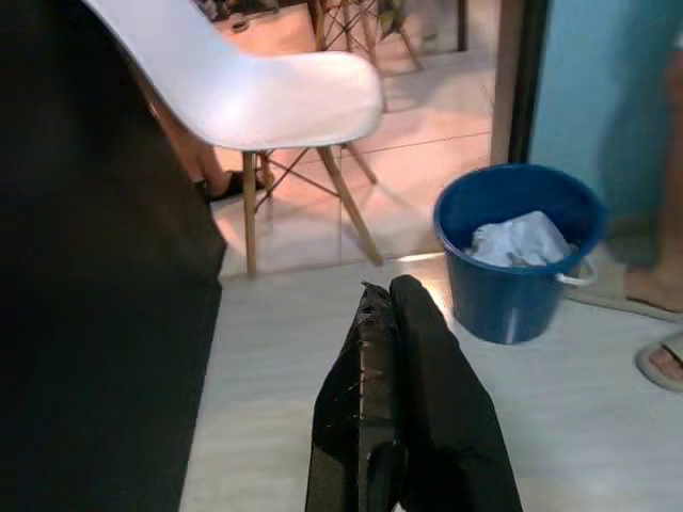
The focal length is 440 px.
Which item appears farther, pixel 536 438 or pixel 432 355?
pixel 536 438

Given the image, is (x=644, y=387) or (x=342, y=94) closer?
(x=644, y=387)

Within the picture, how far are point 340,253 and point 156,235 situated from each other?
0.490 meters

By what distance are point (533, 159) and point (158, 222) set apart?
31.49 inches

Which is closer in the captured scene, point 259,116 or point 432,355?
point 432,355

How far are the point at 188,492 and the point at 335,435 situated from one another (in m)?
0.935

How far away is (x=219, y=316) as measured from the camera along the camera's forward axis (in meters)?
1.128

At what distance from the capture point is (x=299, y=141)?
863 millimetres

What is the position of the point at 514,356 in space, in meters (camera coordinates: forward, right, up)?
(0.897, 0.346, -0.208)

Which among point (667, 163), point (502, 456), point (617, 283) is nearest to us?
point (502, 456)

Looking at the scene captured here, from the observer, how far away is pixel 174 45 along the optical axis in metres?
0.892

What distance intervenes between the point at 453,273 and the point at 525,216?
8.27 inches

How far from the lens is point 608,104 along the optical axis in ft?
2.691

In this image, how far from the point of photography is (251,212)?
107.2 cm

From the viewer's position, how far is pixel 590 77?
787mm

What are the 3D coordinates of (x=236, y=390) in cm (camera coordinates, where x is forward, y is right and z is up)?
(96.9, -24.8, -30.1)

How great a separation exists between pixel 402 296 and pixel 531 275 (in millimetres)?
701

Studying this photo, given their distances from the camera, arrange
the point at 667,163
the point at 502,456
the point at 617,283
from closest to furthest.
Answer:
the point at 502,456 < the point at 667,163 < the point at 617,283

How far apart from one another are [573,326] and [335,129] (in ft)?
2.107

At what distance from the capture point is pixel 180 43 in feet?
3.005

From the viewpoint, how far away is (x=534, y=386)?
85.0cm

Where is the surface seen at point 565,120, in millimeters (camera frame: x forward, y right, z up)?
(847, 426, 267)

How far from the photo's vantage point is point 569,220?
84.7 centimetres
